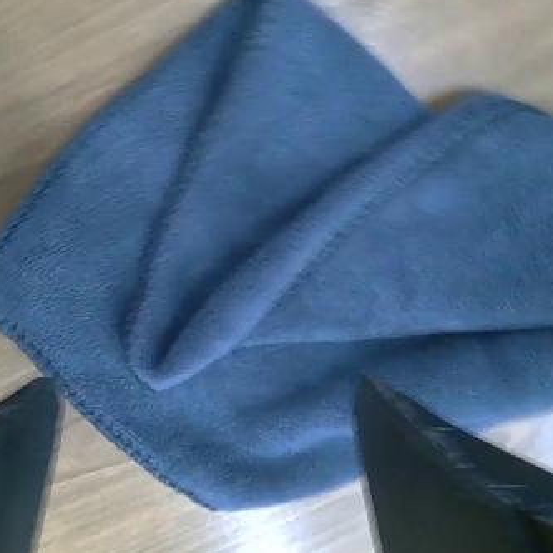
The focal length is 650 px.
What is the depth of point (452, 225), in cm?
22.4
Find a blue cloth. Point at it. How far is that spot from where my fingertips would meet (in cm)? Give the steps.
Where the fingertips would meet: at (200, 383), depth ≈ 14.9 cm
Blue cloth: at (266, 230), depth ≈ 21.8 cm
Forward = object depth − fingertip depth = 21.8 − 14.9 = 6.9 cm
Right of the fingertips ≈ 2.1 cm
Down from the fingertips ≈ -4.3 cm
Distance = √(forward² + right² + down²) = √(6.9² + 2.1² + (-4.3)²) = 8.4 cm
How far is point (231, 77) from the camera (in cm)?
20.2
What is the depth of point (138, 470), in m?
0.250
